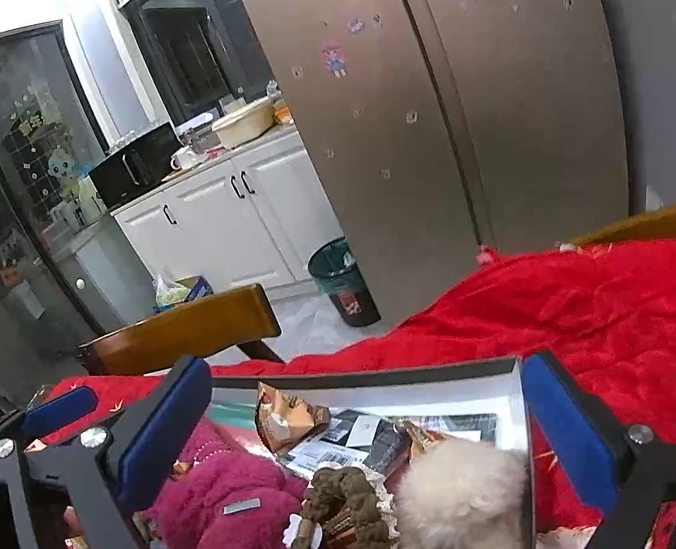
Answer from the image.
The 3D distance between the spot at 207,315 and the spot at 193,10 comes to 1893 mm.
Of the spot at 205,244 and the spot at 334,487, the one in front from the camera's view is the spot at 334,487.
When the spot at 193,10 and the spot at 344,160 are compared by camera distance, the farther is the spot at 193,10.
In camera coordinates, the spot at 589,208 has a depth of 918 mm.
